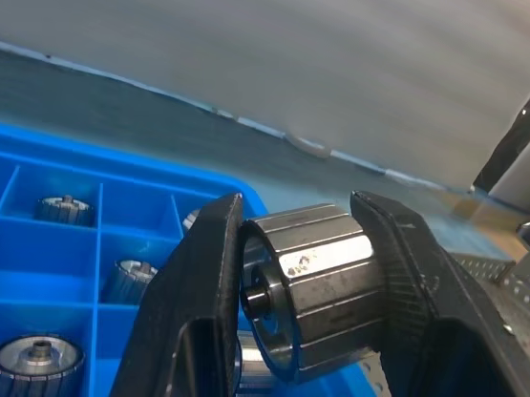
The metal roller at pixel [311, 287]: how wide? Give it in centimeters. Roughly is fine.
3 cm
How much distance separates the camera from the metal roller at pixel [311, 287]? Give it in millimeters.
68 mm
